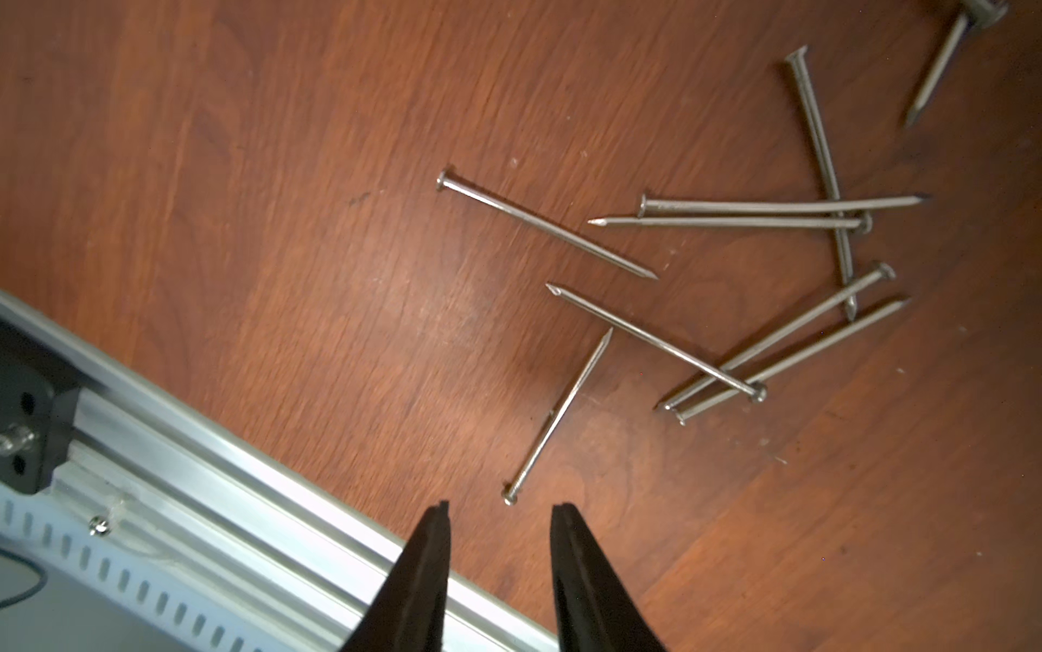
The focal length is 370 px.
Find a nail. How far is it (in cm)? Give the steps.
Pixel: (757, 392)
Opposite edges: (554, 284), (765, 397)
Size in pixels = sqrt((765 - 554)**2 + (397 - 284)**2) = 239 px
Real size ~ 7.6 cm
Depth = focal length * real size / size in pixels = 370 * 7.6 / 239 = 11.8 cm
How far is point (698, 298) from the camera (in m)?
0.117
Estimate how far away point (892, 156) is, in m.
0.102
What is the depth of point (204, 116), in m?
0.118
